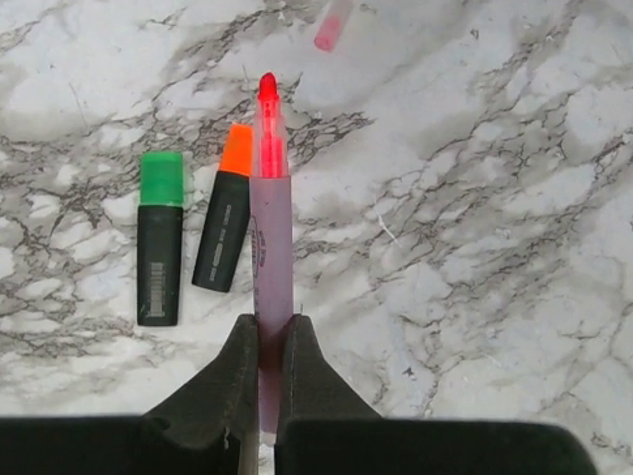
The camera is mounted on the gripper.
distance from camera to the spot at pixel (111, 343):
306 mm
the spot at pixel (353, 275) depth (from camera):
334 mm
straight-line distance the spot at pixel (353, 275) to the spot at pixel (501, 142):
144 mm
